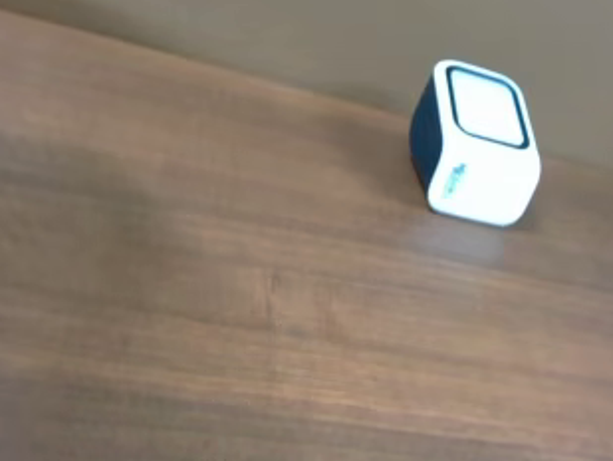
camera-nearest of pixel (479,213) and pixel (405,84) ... pixel (479,213)
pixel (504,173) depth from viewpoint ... 20.0 in
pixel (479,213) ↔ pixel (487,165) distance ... 1.7 in
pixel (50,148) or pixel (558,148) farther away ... pixel (558,148)
